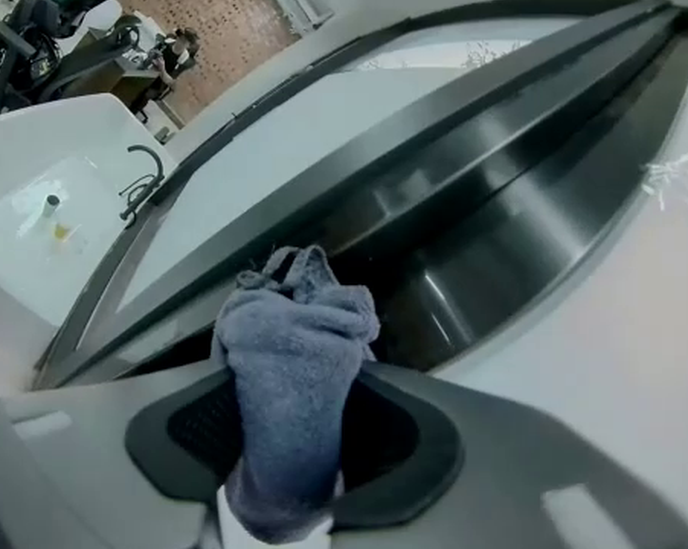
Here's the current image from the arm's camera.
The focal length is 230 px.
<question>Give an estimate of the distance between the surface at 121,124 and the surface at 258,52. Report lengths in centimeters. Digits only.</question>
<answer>280.5</answer>
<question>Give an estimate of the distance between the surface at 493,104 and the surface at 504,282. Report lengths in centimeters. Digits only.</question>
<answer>15.6</answer>
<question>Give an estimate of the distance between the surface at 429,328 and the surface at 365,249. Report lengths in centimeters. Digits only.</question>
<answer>6.2</answer>
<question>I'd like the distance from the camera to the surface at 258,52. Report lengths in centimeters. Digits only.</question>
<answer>234.9</answer>
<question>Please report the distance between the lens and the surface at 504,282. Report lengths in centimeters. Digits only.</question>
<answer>12.6</answer>
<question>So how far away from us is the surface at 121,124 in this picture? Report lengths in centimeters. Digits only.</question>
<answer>86.2</answer>
